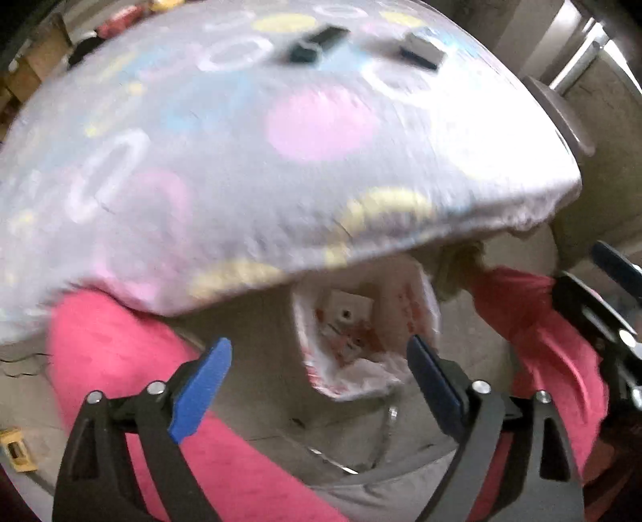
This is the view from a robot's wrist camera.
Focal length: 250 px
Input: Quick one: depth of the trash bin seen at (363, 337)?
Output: Roughly 541 mm
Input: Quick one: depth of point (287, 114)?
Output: Roughly 182 mm
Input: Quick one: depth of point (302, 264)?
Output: Roughly 177 mm
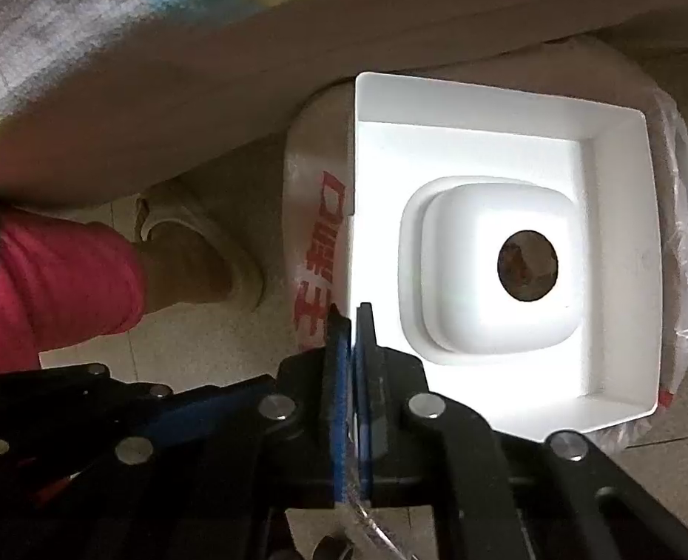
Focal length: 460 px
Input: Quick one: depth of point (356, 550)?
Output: Roughly 557 mm
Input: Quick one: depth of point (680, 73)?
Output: Roughly 307 mm
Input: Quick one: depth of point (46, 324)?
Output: Roughly 269 mm
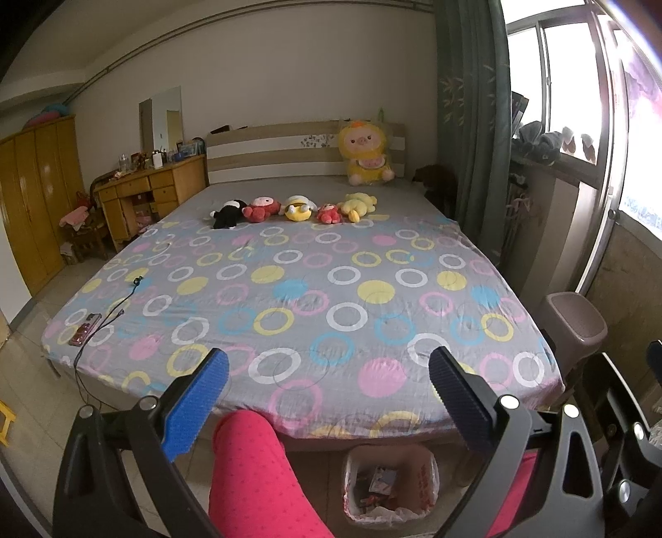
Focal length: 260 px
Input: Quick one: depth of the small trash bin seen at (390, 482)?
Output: Roughly 523 mm
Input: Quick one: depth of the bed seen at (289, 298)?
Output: Roughly 697 mm
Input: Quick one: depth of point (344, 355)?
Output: Roughly 526 mm
